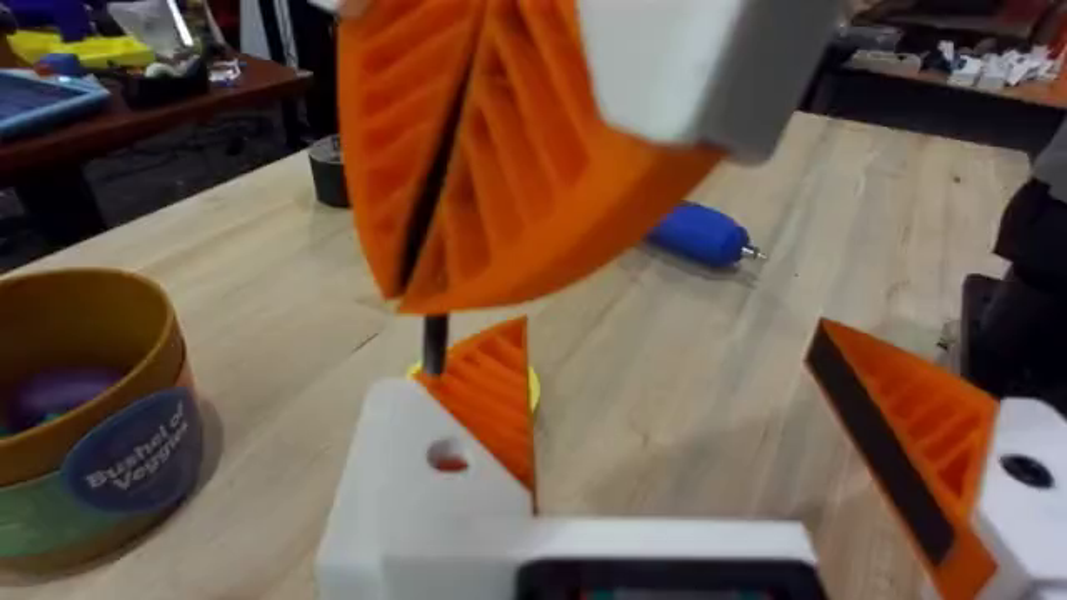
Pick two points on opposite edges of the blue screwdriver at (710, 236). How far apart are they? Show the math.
Physical span ≈ 4.5 cm
Edge pixels: (701, 262), (719, 212)
Apparent span = √((719 - 701)² + (262 - 212)²) = 53 px
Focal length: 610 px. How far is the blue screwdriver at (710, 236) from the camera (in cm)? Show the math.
Distance from the camera = focal length · physical span / apparent span = 610 · 4.5 / 53 = 51.8 cm
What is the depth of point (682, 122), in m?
0.082
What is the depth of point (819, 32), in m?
0.088
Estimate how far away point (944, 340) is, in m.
0.462
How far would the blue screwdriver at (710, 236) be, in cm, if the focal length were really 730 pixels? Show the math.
Distance from the camera = focal length · physical span / apparent span = 730 · 4.5 / 53 = 62.0 cm
